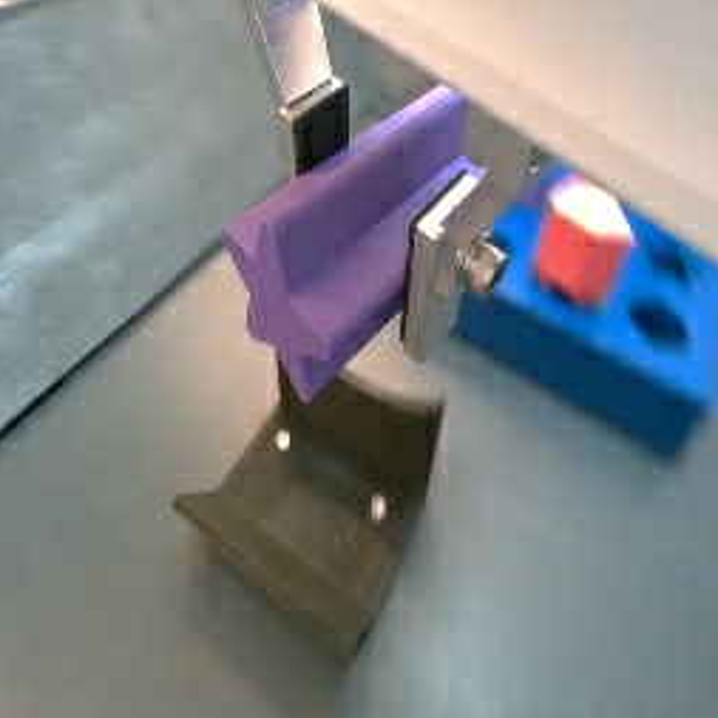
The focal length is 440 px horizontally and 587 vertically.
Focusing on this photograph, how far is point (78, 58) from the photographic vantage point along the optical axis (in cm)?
38.5

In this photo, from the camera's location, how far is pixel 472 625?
0.844 feet

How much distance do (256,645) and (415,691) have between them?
0.090 m

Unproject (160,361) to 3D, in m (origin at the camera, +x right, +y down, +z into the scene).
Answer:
(-0.163, 0.002, 0.358)

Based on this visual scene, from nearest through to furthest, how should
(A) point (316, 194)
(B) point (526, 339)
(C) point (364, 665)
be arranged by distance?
1. (A) point (316, 194)
2. (C) point (364, 665)
3. (B) point (526, 339)

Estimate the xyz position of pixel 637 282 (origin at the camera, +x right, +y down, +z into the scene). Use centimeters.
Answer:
(22.3, -4.6, 35.8)

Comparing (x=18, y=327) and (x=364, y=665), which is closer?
(x=364, y=665)

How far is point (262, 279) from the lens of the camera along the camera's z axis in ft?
0.435

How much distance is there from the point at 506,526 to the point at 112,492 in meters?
0.264

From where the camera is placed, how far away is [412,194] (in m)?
0.151

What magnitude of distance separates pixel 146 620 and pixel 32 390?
6.74 inches

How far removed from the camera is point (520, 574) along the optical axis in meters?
0.275

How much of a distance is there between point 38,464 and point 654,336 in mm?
467

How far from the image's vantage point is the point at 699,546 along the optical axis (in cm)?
29.1

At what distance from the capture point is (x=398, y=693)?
0.777ft

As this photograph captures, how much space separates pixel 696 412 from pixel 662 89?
310 mm

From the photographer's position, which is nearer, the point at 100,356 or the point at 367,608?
the point at 367,608

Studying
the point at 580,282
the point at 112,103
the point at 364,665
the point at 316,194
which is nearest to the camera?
the point at 316,194

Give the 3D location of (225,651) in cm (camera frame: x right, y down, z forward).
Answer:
(-7.5, 12.3, 24.4)

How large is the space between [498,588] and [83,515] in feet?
0.874

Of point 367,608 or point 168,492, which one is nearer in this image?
point 367,608

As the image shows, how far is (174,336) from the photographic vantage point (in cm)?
37.4

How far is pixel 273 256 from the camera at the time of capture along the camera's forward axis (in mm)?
124
